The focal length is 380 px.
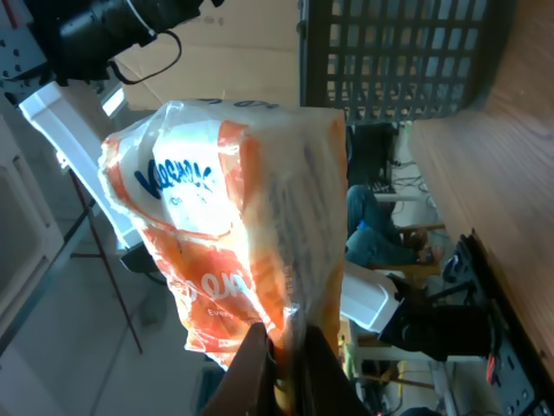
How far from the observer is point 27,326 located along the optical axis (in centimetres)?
365.1

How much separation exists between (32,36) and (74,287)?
14.724 ft

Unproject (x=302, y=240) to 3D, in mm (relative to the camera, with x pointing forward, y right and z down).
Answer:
(82, 6, 7)

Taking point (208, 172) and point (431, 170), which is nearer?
point (208, 172)

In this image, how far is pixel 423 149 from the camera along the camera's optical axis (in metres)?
0.796

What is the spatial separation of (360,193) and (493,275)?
65.92 inches

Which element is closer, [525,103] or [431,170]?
[525,103]

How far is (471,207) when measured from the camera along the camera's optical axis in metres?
0.571

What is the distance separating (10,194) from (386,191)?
9.304ft

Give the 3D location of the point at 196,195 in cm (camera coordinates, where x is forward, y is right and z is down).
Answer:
(8.3, -1.7, -0.3)

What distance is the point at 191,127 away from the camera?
81 millimetres

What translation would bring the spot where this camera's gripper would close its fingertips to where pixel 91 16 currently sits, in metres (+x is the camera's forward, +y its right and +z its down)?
(0.259, -0.176, -0.212)

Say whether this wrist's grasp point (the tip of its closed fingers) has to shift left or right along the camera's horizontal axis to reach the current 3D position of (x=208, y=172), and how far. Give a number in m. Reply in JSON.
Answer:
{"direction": "left", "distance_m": 0.019}

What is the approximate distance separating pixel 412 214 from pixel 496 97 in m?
2.577

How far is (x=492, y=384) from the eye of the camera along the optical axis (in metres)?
0.453

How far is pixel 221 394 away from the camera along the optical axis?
6.1 cm

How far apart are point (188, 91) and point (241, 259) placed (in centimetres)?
82.9

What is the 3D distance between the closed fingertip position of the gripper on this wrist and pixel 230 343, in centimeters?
2.3

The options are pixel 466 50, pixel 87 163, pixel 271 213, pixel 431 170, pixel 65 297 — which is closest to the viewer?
pixel 271 213

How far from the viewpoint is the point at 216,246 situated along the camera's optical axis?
0.291ft

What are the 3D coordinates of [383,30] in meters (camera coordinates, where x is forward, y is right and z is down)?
(0.468, 0.136, -0.226)

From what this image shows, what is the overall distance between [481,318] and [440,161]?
0.334m

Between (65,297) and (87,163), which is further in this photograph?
(65,297)

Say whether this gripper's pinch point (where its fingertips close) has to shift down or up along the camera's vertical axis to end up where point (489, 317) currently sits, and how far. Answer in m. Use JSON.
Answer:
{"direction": "down", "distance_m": 0.105}

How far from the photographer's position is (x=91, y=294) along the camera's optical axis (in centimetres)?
448.4

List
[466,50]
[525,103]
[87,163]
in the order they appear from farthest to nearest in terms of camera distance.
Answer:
[466,50], [525,103], [87,163]

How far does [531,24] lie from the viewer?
433mm
